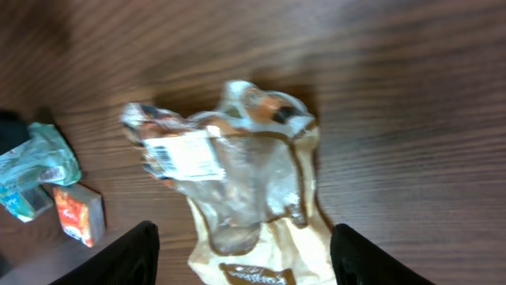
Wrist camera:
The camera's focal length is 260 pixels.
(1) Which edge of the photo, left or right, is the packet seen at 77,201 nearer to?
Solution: Left.
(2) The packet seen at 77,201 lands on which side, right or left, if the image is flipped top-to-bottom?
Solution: Left.
